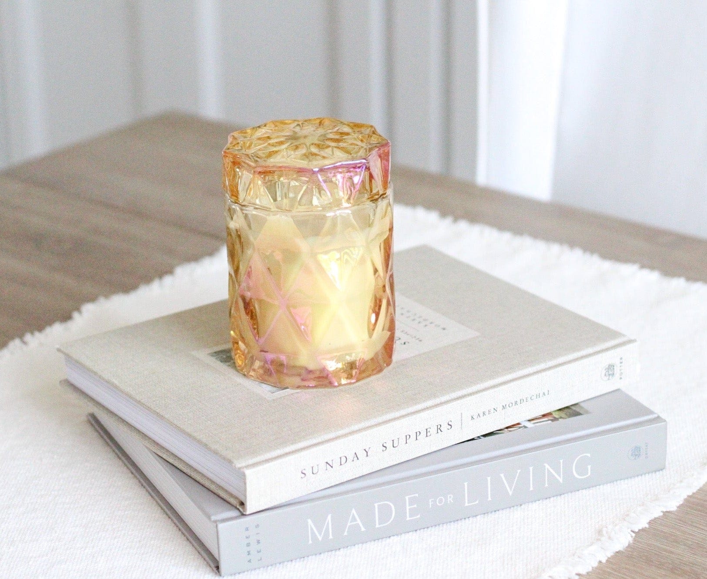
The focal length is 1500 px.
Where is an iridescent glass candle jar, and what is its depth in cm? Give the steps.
Position in the image: (310, 252)
Edge pixels: (304, 120), (314, 385)
Span in pixels = √((314 − 304)² + (385 − 120)²) = 265 px
Actual span ≈ 14.4 cm
Depth = focal length × actual span / span in pixels = 1500 × 14.4 / 265 = 81.5 cm
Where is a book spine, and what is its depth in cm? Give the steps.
Position in the image: (437, 496)
Edge pixels: (221, 549), (663, 443)
Span in pixels = √((663 − 221)² + (549 − 443)²) = 455 px
Actual span ≈ 24.8 cm
Depth = focal length × actual span / span in pixels = 1500 × 24.8 / 455 = 81.8 cm
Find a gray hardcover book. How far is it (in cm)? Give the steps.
Position in the image: (358, 425)
Edge pixels: (82, 391), (633, 348)
Span in pixels = √((633 − 82)² + (391 − 348)²) = 553 px
Actual span ≈ 31.1 cm
Depth = focal length × actual span / span in pixels = 1500 × 31.1 / 553 = 84.4 cm
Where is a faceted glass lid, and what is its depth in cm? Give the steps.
Position in the image: (307, 164)
Edge pixels: (223, 167), (389, 161)
Span in pixels = √((389 − 223)² + (167 − 161)²) = 166 px
Actual span ≈ 8.8 cm
Depth = focal length × actual span / span in pixels = 1500 × 8.8 / 166 = 79.5 cm
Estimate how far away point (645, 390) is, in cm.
96.5
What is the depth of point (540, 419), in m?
0.856
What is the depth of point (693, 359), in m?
1.013
